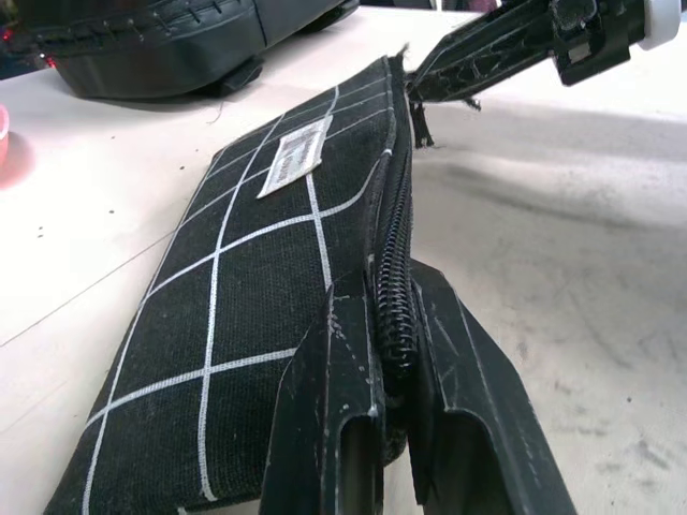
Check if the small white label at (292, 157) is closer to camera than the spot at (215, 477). no
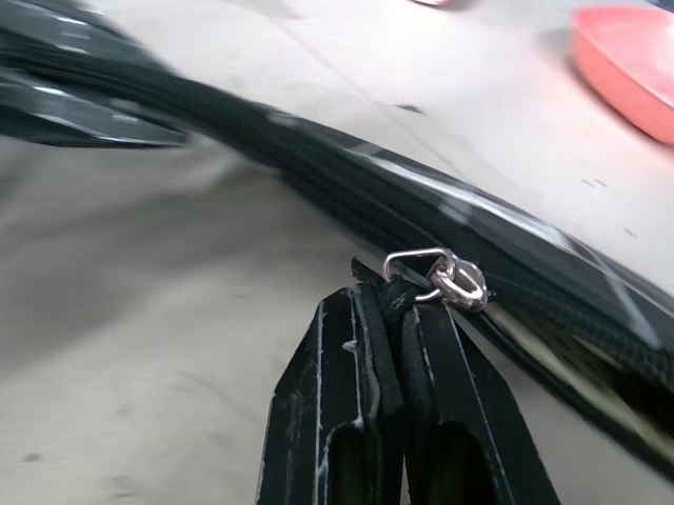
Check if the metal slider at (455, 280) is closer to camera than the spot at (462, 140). yes
